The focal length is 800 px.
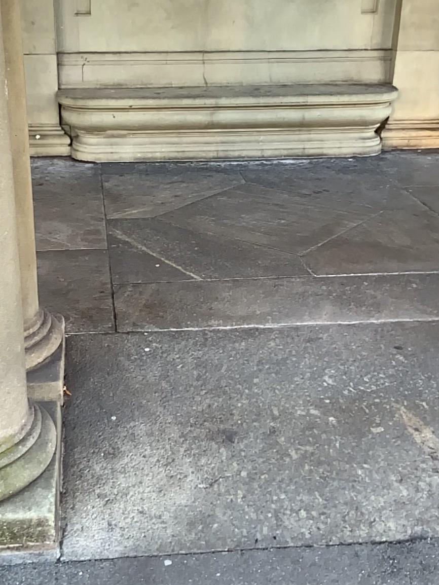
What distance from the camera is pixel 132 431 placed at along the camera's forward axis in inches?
105

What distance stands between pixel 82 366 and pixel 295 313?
3.28 feet

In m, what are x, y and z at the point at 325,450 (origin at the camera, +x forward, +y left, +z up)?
(2.62, -0.34, -0.51)

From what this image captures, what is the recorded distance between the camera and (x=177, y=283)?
381cm

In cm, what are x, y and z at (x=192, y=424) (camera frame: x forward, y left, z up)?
(273, 9, -44)

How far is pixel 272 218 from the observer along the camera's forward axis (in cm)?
471

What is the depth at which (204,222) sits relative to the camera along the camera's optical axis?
4622mm

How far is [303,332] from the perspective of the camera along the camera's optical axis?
3.38 metres

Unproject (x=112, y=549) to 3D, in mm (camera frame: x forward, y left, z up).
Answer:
(2163, 286, -690)

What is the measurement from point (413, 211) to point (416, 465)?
2567 mm

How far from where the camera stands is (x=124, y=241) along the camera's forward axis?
4.31m

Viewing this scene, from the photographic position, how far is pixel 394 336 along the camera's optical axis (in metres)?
3.36

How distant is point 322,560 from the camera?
7.08 feet

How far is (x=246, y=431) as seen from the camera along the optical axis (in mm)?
2702
